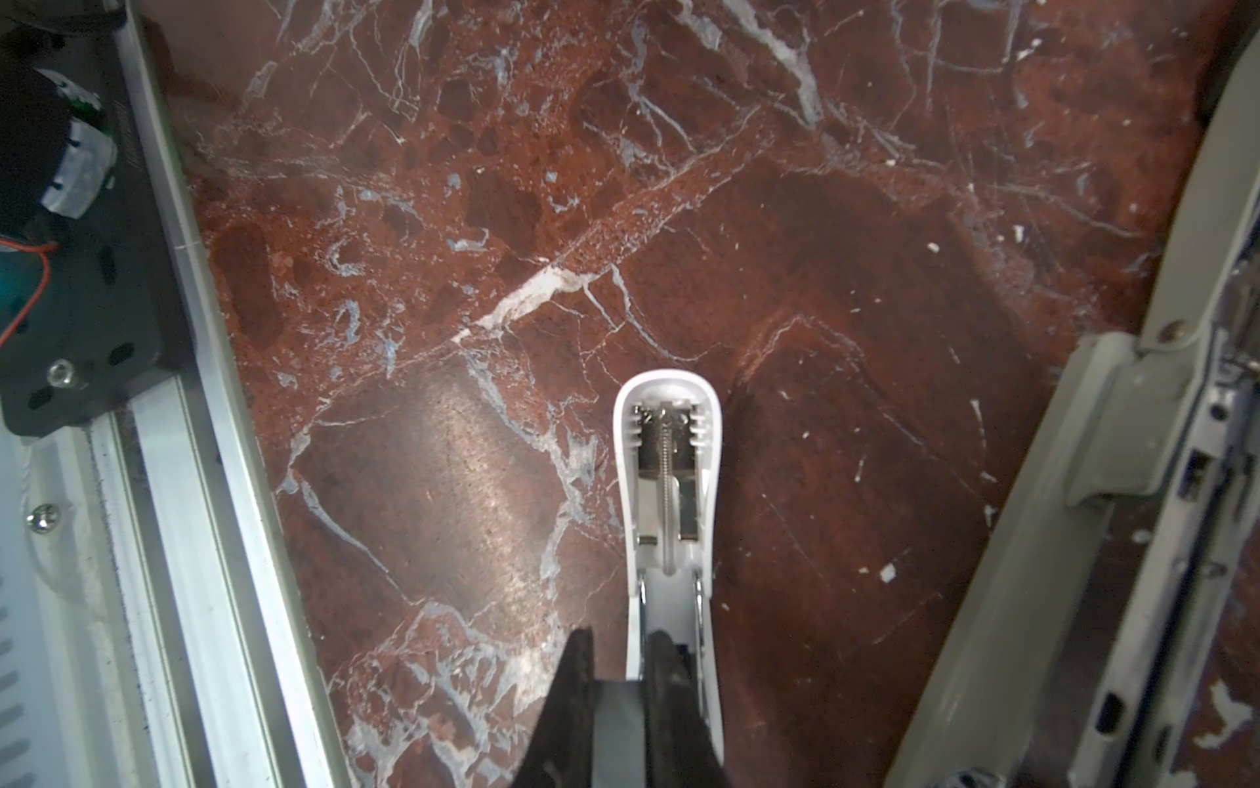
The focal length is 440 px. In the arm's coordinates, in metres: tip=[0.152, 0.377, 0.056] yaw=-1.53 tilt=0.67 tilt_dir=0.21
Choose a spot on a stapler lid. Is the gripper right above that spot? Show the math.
Stapler lid: pixel (665, 478)
Spot straight below the gripper: (626, 604)
Gap right in the picture ≈ 0.012 m
Gap up in the picture ≈ 0.035 m
Picture right, in the arm's axes = (cos(yaw), sin(yaw)) = (cos(-1.53), sin(-1.53)) = (0.041, -0.999)
Picture up, in the arm's axes = (-sin(yaw), cos(yaw)) = (0.999, 0.041)
Move = gap right × picture right + gap up × picture up = 0.012 × (0.041, -0.999) + 0.035 × (0.999, 0.041) = (0.035, -0.011) m
New position = tip + move = (0.152, 0.377) + (0.035, -0.011) = (0.187, 0.366) m
Length of the move = √(0.035² + (-0.011)²) = 0.037 m
Lined up (within 0.02 m)? 0.037 ≥ 0.02, so no
